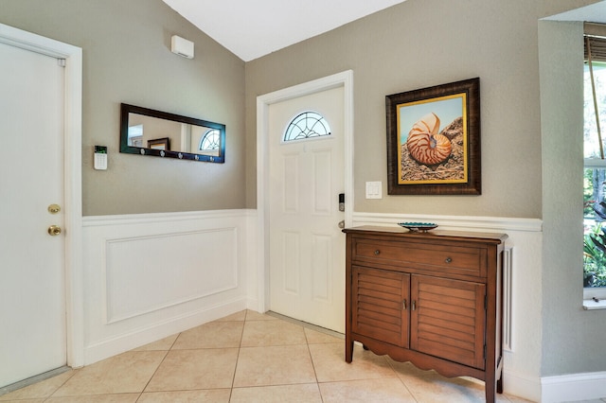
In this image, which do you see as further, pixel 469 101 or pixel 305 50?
pixel 305 50

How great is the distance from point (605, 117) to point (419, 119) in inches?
41.7

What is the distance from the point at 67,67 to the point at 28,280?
1.35 m

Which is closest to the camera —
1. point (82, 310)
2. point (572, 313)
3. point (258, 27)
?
point (572, 313)

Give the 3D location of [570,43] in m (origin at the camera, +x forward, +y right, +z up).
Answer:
(1.73, 1.46, 0.86)

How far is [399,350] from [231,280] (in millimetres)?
1720

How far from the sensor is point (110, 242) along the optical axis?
88.0 inches

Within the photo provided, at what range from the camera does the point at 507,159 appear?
1.81 metres

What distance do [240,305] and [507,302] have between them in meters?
2.26

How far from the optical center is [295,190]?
286cm

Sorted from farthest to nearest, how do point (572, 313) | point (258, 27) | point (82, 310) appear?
point (258, 27) > point (82, 310) > point (572, 313)

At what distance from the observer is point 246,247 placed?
317 centimetres

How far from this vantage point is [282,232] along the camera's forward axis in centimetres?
297

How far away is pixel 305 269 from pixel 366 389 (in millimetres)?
1139

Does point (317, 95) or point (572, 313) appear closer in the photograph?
point (572, 313)

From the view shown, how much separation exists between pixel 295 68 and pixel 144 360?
2539mm

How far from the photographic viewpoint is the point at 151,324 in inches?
97.0

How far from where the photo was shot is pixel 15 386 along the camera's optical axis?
186 cm

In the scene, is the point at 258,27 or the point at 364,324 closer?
the point at 364,324

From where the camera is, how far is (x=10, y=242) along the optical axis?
1.87 m

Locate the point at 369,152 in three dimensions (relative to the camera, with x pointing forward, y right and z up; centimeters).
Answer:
(234, 49, 36)

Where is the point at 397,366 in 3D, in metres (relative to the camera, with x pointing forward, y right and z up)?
(2.08, 0.62, -1.09)

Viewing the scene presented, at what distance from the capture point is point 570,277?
1734 mm
